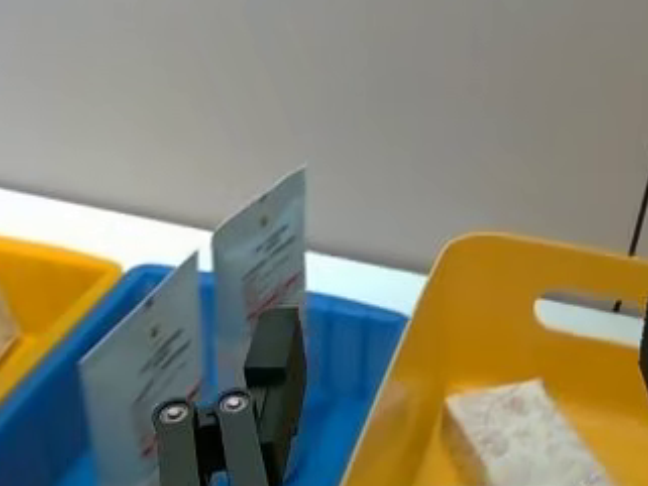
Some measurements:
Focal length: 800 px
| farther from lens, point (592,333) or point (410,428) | point (592,333) |
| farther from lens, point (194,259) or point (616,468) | point (616,468) |
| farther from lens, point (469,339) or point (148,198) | point (148,198) |
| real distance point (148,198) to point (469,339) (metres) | 0.337 |
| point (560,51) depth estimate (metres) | 0.521 |
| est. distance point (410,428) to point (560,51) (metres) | 0.272 |
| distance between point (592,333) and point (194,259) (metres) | 0.370 |
